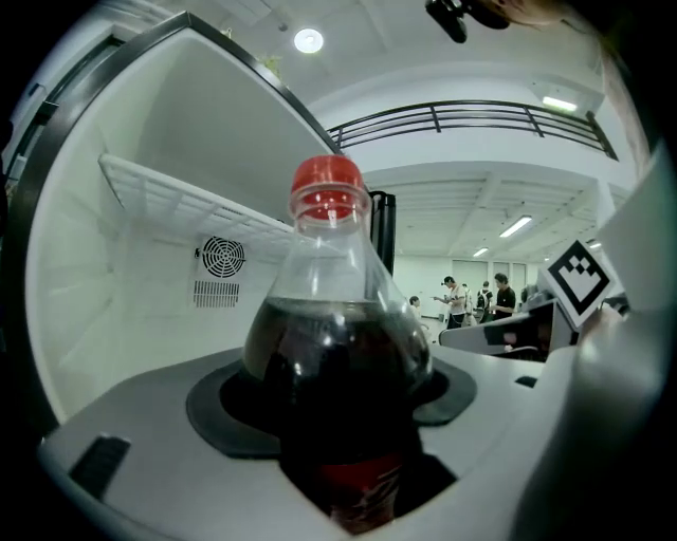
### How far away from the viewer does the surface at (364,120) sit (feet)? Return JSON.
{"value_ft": 6.8}

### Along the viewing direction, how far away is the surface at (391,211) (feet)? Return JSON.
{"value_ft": 1.1}

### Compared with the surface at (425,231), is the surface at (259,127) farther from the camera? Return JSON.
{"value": false}

